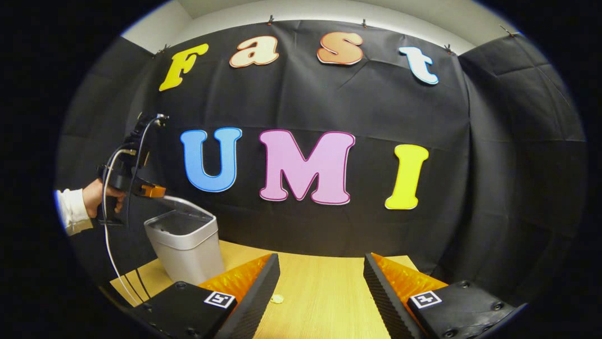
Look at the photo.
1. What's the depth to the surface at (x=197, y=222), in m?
roughly 0.565 meters
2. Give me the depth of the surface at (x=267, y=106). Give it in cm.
roughly 68.1 centimeters
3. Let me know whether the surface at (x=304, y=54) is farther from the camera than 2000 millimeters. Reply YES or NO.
NO
